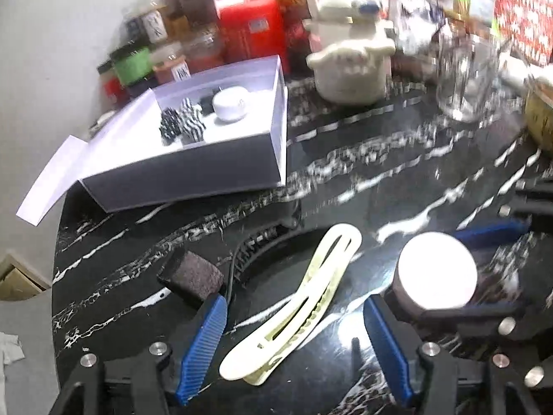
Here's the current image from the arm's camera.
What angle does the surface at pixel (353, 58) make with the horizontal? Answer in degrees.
84 degrees

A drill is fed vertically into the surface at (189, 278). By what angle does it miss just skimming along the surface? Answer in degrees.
55 degrees

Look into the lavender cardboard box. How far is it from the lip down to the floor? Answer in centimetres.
5.5 centimeters

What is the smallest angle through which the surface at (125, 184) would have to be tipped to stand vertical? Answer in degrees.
1 degree

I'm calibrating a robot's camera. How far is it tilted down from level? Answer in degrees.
48 degrees

